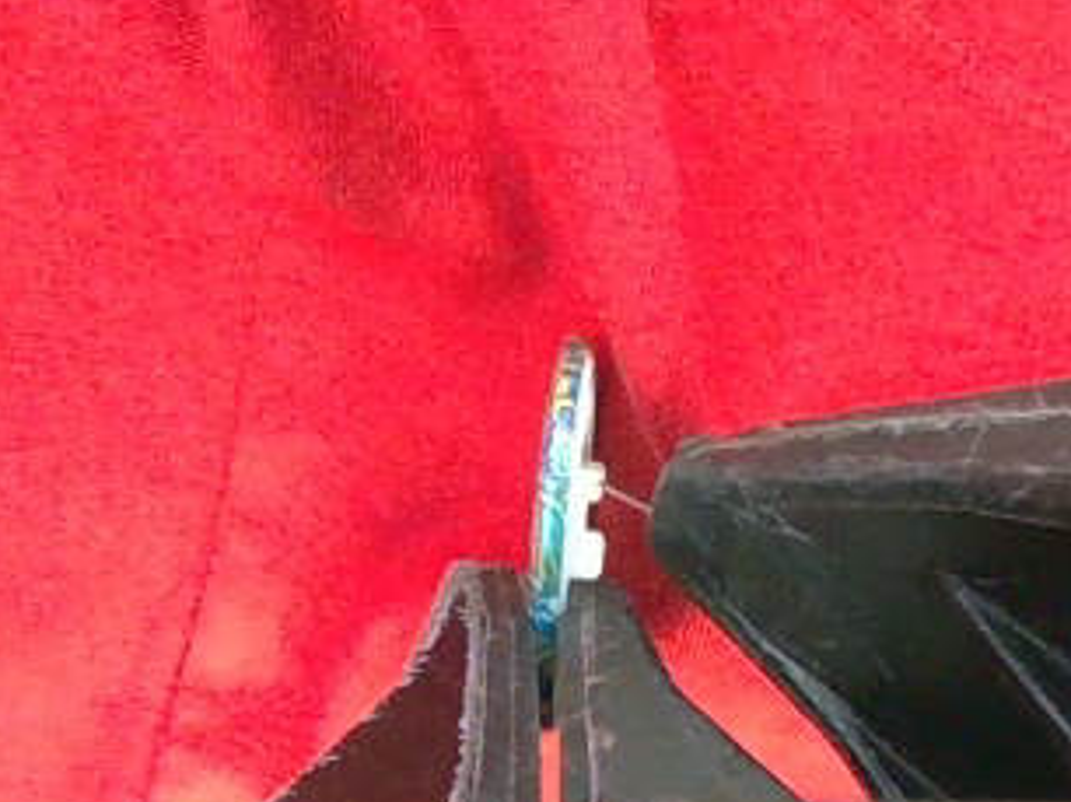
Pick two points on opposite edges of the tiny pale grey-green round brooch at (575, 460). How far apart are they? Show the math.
True size ≈ 2.6 cm
Edges: (561, 619), (586, 344)
Size in the image = sqrt((586 - 561)^2 + (619 - 344)^2) = 276 px
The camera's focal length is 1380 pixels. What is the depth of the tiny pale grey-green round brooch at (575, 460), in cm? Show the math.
Depth = focal length * true size / size in the image = 1380 * 2.6 / 276 = 13.0 cm
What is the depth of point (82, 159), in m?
0.172
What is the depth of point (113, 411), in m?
0.183
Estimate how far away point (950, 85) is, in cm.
19.8
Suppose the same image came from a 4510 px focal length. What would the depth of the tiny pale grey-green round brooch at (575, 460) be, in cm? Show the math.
Depth = focal length * true size / size in the image = 4510 * 2.6 / 276 = 42.5 cm
